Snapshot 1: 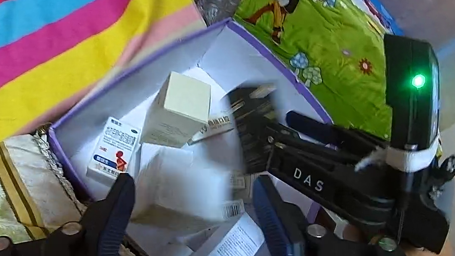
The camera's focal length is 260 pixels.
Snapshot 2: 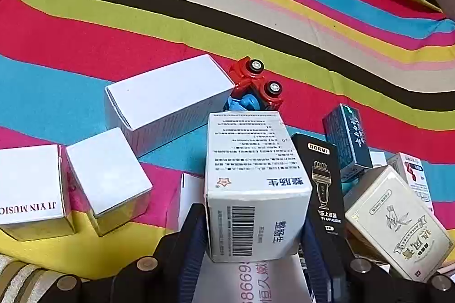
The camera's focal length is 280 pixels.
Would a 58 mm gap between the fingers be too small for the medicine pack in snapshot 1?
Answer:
No.
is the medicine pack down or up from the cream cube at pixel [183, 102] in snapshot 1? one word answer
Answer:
Down.
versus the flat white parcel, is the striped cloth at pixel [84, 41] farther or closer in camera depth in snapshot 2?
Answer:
Farther.
